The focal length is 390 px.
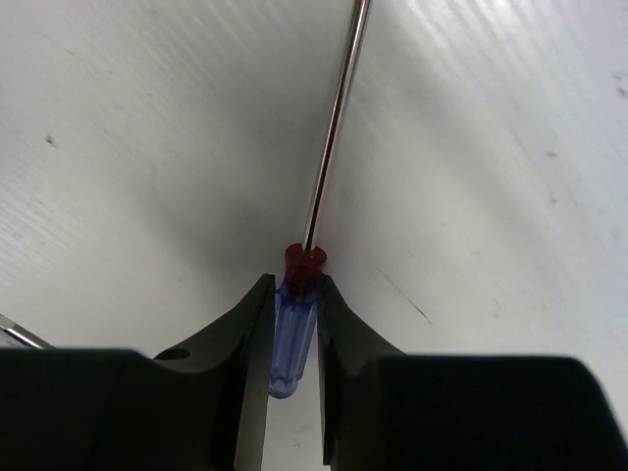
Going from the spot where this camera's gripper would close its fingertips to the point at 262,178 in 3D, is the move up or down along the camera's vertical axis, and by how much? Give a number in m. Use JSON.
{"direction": "up", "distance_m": 0.038}

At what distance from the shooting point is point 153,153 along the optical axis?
0.415 feet

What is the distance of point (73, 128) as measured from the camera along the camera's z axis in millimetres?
124

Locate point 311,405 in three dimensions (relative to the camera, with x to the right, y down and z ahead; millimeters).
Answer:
(-1, 84, 196)

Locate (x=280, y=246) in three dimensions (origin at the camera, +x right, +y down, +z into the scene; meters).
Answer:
(-0.013, 0.002, 0.143)

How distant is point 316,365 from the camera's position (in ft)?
0.582

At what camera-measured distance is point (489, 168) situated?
0.120m

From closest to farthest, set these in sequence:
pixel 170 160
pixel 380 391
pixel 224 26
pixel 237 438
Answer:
pixel 380 391, pixel 237 438, pixel 224 26, pixel 170 160

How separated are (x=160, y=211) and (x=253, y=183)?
0.038 meters

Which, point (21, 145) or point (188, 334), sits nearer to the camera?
point (21, 145)

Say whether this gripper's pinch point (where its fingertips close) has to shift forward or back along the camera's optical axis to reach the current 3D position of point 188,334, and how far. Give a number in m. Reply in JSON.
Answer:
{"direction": "forward", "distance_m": 0.024}

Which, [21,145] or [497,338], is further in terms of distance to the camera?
[497,338]

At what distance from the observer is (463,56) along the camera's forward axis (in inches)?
4.06

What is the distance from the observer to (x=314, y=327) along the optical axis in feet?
0.536

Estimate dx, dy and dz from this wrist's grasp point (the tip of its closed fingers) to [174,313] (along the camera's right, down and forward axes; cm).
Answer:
(-5.5, 1.5, 1.8)

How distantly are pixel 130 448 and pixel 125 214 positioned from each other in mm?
122

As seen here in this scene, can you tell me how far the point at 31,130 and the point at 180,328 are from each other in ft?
0.312

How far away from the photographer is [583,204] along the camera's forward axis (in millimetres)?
123

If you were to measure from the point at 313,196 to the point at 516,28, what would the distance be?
73 mm

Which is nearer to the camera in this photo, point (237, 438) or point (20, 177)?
point (237, 438)

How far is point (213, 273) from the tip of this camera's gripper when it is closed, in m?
0.034

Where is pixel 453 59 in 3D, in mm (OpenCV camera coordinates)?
(38, -50, 104)

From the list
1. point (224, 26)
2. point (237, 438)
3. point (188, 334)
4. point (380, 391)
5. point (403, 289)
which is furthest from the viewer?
point (188, 334)

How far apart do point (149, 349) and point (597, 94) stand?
198 mm

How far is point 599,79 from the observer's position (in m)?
0.103

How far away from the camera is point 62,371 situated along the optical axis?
0.108 feet

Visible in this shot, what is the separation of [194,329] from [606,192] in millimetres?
164
